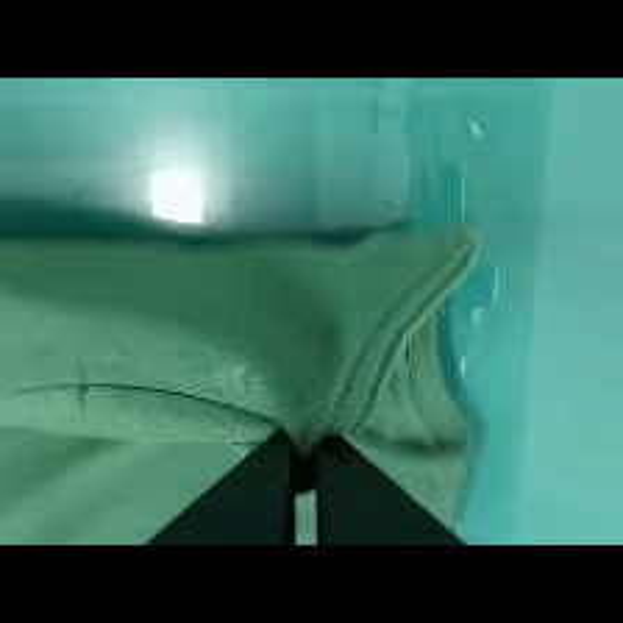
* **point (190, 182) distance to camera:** 13.0 in.
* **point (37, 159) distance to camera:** 13.0 in.
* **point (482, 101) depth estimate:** 12.6 in.
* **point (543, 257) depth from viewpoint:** 13.2 in.
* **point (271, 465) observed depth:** 5.4 in.
